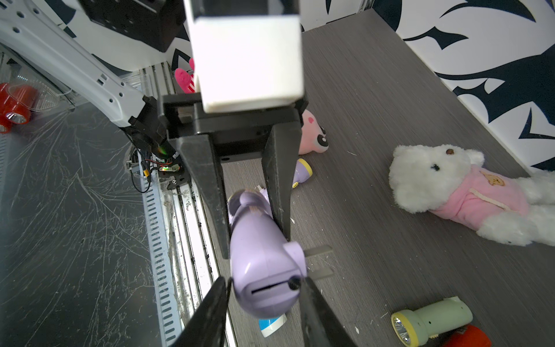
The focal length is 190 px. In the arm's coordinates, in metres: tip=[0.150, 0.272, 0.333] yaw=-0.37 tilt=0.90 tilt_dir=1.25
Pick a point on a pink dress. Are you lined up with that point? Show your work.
Pink dress: at (488, 194)
Where the gripper would land if lowered vertically: (268, 285)
Gap right in the picture ≈ 0.353 m
Gap up in the picture ≈ 0.119 m
Picture right, in the arm's axes = (cos(yaw), sin(yaw)) = (cos(-0.37), sin(-0.37)) = (0.932, -0.362)
Picture up, in the arm's axes = (-sin(yaw), cos(yaw)) = (0.362, 0.932)
Move = gap right · picture right + gap up · picture up = 0.353 · (0.932, -0.362) + 0.119 · (0.362, 0.932) = (0.372, -0.017) m
New position = tip + move = (0.150, 0.272) + (0.372, -0.017) = (0.522, 0.255) m
Distance to move = √(0.372² + (-0.017)²) = 0.372 m
Lined up (within 0.02 m)? 0.372 ≥ 0.02, so no
